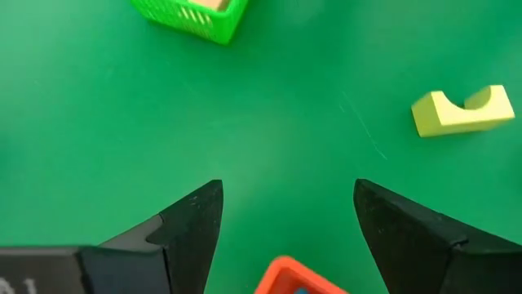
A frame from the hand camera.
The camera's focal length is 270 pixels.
- If you cut the photo in half but wanted to keep the part of the green basket at (178, 13), which half would you keep, left or right?
- Left
- Tapping the yellow arch at (441, 118) on its left edge sends it which way, toward the centre or away from the centre of the image?
- Away from the centre
- Tapping the yellow arch at (441, 118) on its left edge sends it which way, toward the centre or away from the centre of the image?
- Away from the centre
- Would pulling the green basket at (178, 13) to the left bring it closer to the centre of the photo?
- No
